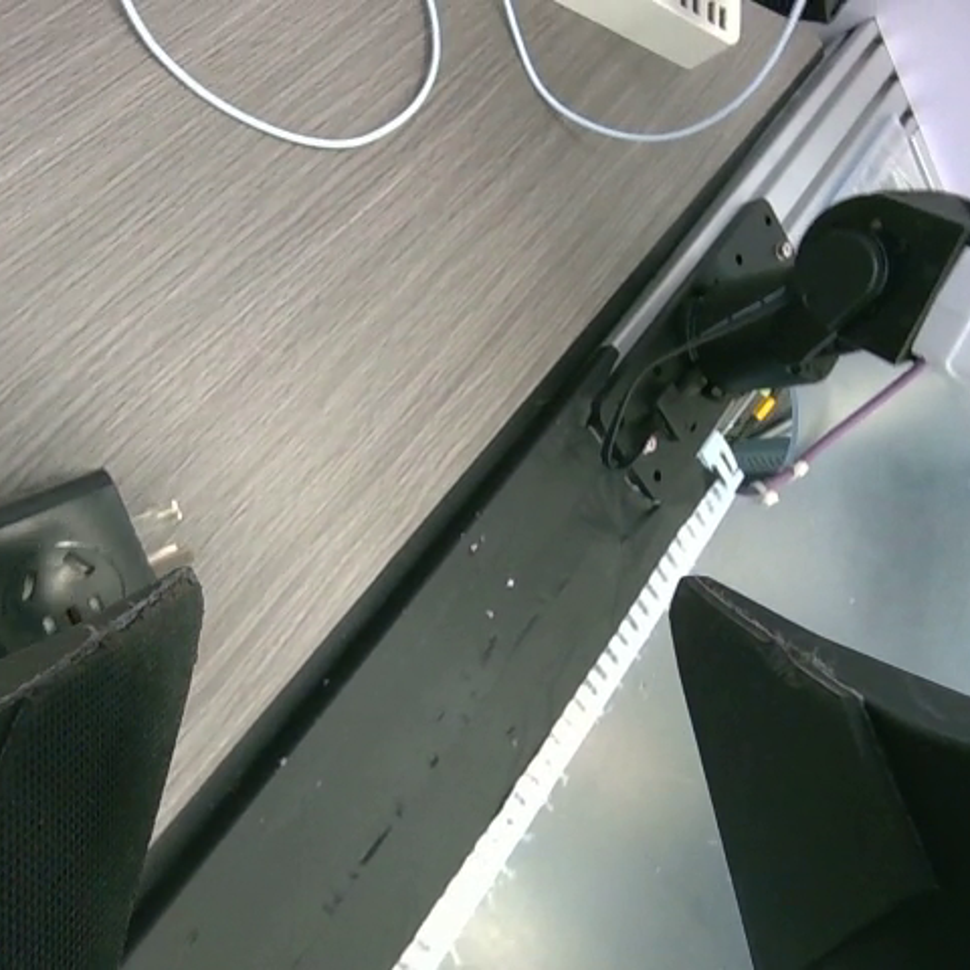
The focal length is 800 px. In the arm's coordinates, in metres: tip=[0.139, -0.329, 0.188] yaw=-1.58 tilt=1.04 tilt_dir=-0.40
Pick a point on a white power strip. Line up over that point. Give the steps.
White power strip: at (686, 31)
Where the gripper would land: (183, 556)
Gap right in the picture ≈ 0.246 m
Gap up in the picture ≈ 0.274 m
Picture right, in the arm's axes = (cos(yaw), sin(yaw)) = (cos(-1.58), sin(-1.58)) = (-0.009, -1.000)
Picture up, in the arm's axes = (-sin(yaw), cos(yaw)) = (1.000, -0.009)
Move = gap right × picture right + gap up × picture up = 0.246 × (-0.009, -1.000) + 0.274 × (1.000, -0.009) = (0.272, -0.248) m
Target = tip + move = (0.139, -0.329) + (0.272, -0.248) = (0.411, -0.577) m
Length of the move = √(0.272² + (-0.248)²) = 0.368 m
Already lined up (within 0.02 m)? 0.368 ≥ 0.02, so no
